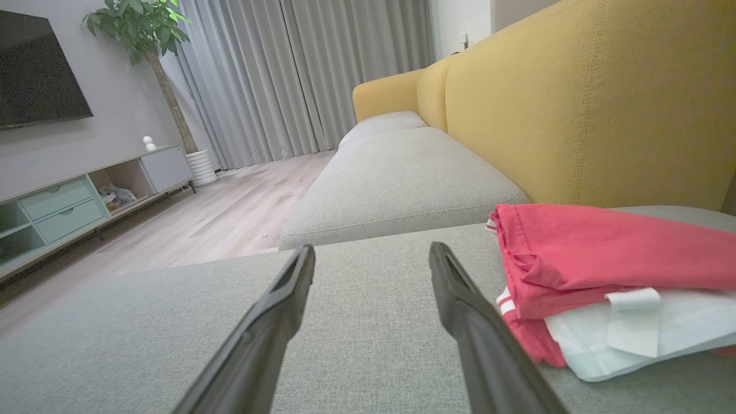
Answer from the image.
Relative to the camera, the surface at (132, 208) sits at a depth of 85.0 in.
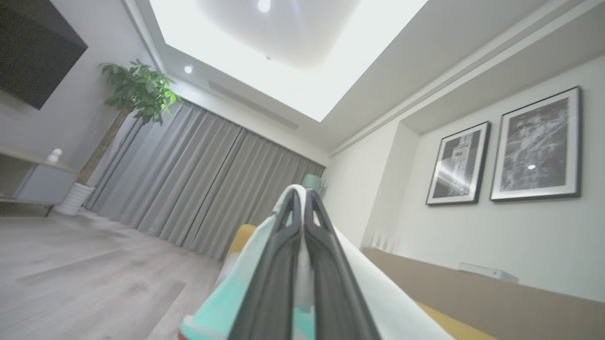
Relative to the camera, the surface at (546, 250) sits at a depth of 38.9 in.
